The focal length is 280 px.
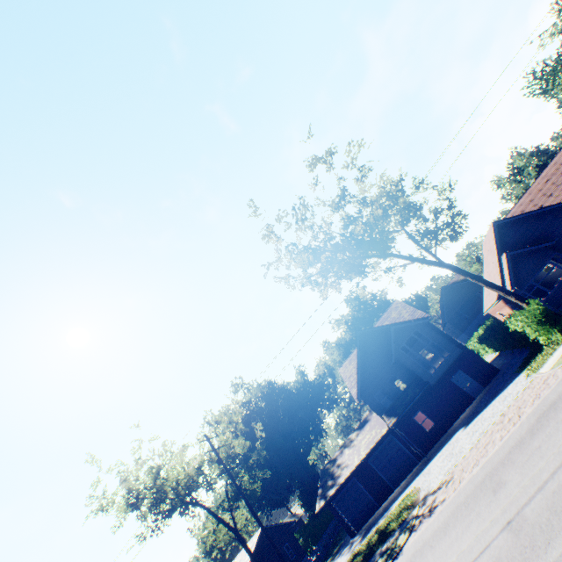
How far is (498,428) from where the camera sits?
14.2m

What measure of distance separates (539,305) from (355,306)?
5507cm

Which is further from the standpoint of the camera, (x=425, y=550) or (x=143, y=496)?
(x=143, y=496)

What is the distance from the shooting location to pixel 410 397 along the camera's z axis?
2556 centimetres

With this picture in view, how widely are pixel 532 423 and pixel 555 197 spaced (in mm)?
25820

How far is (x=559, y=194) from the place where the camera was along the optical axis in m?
26.4

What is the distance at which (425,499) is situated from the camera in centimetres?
1627

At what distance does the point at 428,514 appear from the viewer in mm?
14047

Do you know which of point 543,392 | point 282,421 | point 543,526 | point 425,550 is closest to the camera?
point 543,526

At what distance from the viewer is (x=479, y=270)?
71.9 m

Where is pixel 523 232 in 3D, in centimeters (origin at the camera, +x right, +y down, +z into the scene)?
(2210, -444, 2558)

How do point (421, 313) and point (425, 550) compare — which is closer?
point (425, 550)

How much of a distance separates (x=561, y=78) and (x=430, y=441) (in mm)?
32465

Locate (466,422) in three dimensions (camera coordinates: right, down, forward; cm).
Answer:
(1378, 1052, 2084)

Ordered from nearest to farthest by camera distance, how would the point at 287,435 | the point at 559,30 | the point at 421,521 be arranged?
the point at 421,521 → the point at 559,30 → the point at 287,435

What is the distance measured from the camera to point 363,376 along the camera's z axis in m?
28.8

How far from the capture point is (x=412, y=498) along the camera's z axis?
1870cm

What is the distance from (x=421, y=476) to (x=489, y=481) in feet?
39.0

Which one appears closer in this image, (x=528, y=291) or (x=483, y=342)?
(x=483, y=342)

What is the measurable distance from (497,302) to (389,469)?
18751 mm

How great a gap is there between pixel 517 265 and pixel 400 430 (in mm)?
17929

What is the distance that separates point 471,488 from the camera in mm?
12031

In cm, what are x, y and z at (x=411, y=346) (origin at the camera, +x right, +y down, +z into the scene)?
(1682, 844, 3625)
